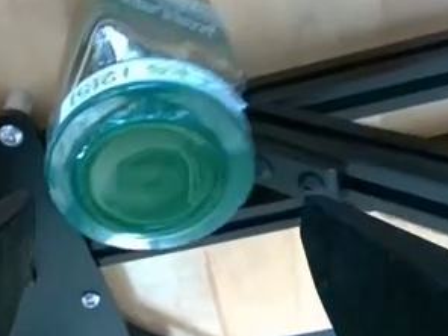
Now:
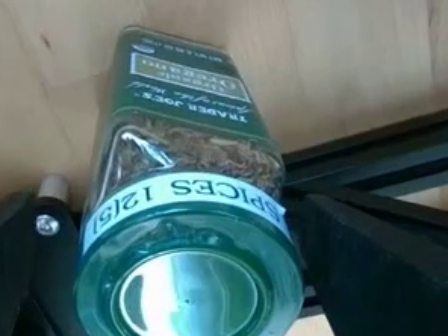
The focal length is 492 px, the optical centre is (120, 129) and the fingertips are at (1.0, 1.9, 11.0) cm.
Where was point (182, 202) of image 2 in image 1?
[156, 80]
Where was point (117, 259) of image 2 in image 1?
[91, 129]
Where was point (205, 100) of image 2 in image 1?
[176, 13]
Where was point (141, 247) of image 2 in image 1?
[114, 118]
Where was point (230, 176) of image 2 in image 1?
[199, 67]
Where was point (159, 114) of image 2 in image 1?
[134, 18]
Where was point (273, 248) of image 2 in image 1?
[231, 129]
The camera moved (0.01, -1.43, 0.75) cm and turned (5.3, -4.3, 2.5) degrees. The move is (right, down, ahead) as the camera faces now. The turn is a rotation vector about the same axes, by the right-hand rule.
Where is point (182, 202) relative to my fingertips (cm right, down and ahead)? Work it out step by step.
Same point in image 1: (156, 80)
Lens distortion: small
With the camera's turn undone = (156, 80) rotated by (-5.3, 4.3, -2.5) degrees = (192, 123)
Disparity in y = 123 − 202 = -79 px
Pixels from centre = 123 − 129 = -6 px
Depth = (focal length × move down − pixels from centre × move ahead) ÷ disparity = (492 × (-1.43) − (-6) × 0.75) ÷ (-79) = (-703.56 − (-4.5)) ÷ (-79) = -699.06 ÷ (-79) = 8.8 cm
Right of the camera = (x − centre x) × depth ÷ focal length = (182 − 120) × 8.8 ÷ 492 = 1.1 cm
Down from the camera = (y − centre y) × depth ÷ focal length = (202 − 129) × 8.8 ÷ 492 = 1.3 cm
Offset = (right, down, depth) − fingertips = (1.1, 1.3, 8.8) − (1.0, 1.9, 11.0) = (0.1, -0.6, -2.2) cm
Between the fingers? maybe
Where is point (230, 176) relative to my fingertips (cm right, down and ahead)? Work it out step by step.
Same point in image 1: (199, 67)
Lens distortion: small
With the camera's turn undone = (199, 67) rotated by (-5.3, 4.3, -2.5) degrees = (235, 108)
Disparity in y = 108 − 176 = -68 px
Pixels from centre = 108 − 129 = -21 px
Depth = (focal length × move down − pixels from centre × move ahead) ÷ disparity = (492 × (-1.43) − (-21) × 0.75) ÷ (-68) = (-703.56 − (-15.75)) ÷ (-68) = -687.81 ÷ (-68) = 10.1 cm
Right of the camera = (x − centre x) × depth ÷ focal length = (230 − 120) × 10.1 ÷ 492 = 2.3 cm
Down from the camera = (y − centre y) × depth ÷ focal length = (176 − 129) × 10.1 ÷ 492 = 1.0 cm
Offset = (right, down, depth) − fingertips = (2.3, 1.0, 10.1) − (1.0, 1.9, 11.0) = (1.3, -0.9, -0.9) cm
Between the fingers? maybe
